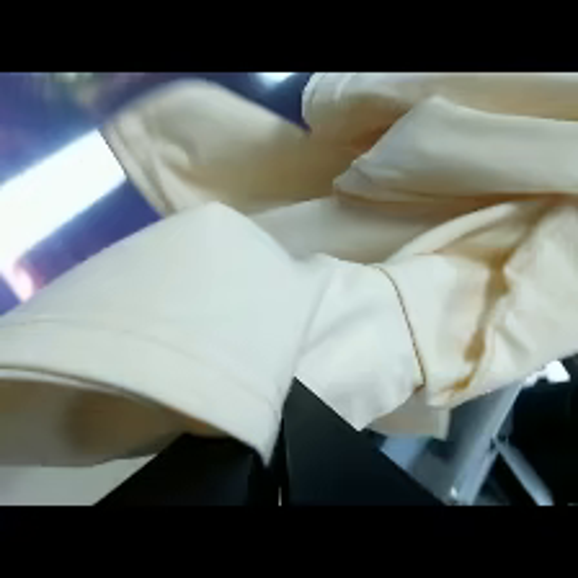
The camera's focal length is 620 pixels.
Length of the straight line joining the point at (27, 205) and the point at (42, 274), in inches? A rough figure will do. 2
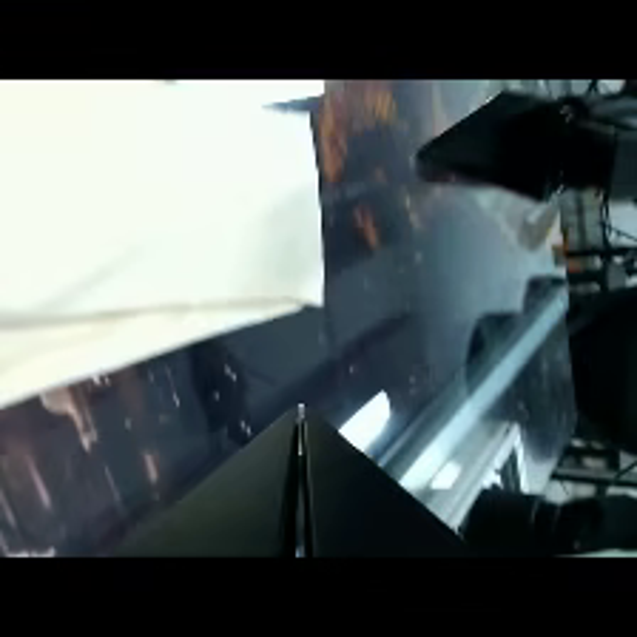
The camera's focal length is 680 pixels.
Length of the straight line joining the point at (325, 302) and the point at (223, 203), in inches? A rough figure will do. 6
